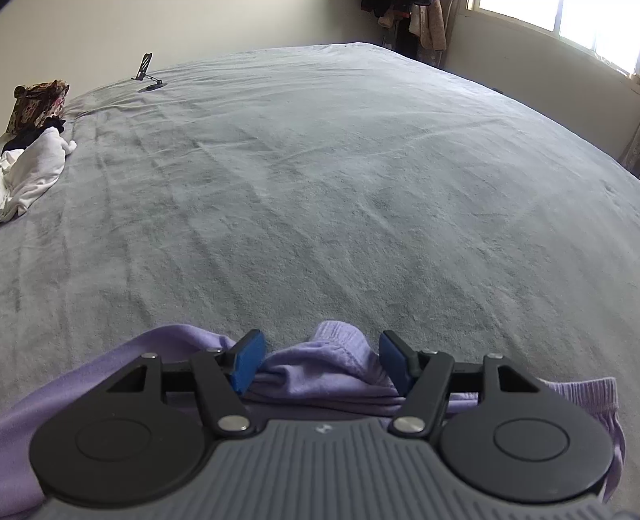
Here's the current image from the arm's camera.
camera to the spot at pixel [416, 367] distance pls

About 3.5 inches.

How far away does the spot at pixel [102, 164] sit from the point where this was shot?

It's roughly 11.7 inches from the lens.

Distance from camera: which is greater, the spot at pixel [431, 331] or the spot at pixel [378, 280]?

I'd go with the spot at pixel [378, 280].

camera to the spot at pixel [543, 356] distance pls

It's 5.9 inches away.

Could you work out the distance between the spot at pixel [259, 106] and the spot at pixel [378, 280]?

My estimate is 15.0 inches.

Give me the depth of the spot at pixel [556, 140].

I'd estimate 20.9 inches.

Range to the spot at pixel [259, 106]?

I'd estimate 17.0 inches.

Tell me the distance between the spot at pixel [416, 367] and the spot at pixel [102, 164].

About 16.0 inches, straight-line.

